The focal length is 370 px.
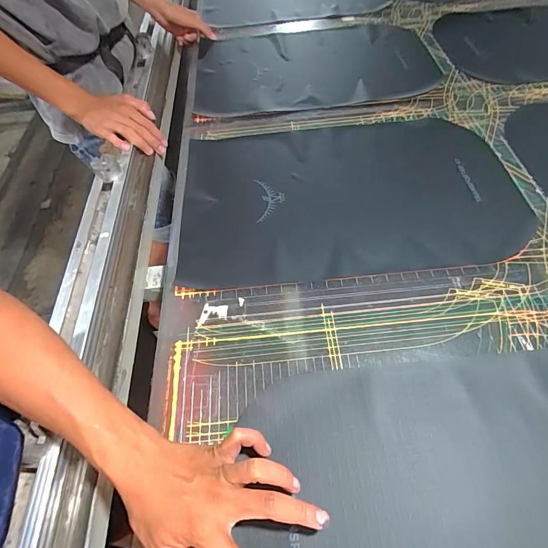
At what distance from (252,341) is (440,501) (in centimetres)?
24.7

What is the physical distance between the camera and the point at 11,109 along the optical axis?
6.710ft

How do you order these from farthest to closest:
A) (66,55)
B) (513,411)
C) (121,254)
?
(66,55) > (121,254) > (513,411)

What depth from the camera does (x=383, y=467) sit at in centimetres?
36.5

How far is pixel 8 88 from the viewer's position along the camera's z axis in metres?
2.14

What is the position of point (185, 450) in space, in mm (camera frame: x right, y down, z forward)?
(-83, 165, 349)

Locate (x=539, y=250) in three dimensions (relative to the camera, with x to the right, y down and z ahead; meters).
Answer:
(0.358, -0.032, 0.482)

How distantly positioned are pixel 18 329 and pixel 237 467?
233 millimetres

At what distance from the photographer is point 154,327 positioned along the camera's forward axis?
4.253 ft

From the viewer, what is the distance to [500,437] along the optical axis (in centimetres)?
36.9

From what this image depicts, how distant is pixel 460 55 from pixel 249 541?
1.07 metres

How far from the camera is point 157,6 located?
2.627ft

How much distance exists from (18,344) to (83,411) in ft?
0.27

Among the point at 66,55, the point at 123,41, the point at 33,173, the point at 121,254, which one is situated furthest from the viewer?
the point at 33,173

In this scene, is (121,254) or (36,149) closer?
(121,254)

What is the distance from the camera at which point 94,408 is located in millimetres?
338

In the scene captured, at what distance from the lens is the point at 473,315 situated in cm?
44.2

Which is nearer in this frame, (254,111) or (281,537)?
(281,537)

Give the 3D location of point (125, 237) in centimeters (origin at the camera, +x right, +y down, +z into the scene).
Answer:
(-21.9, -5.5, 54.3)

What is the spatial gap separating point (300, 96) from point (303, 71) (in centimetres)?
10.3

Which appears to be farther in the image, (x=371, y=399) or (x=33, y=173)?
(x=33, y=173)

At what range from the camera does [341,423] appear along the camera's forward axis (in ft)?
1.26

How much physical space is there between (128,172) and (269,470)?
0.49m
